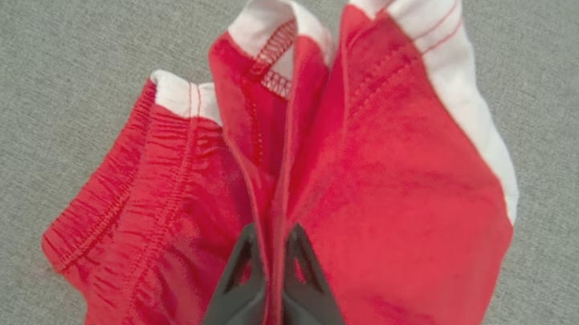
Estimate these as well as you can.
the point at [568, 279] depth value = 0.21 m
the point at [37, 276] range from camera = 0.17 m
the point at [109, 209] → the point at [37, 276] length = 0.05 m
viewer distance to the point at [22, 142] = 0.18 m
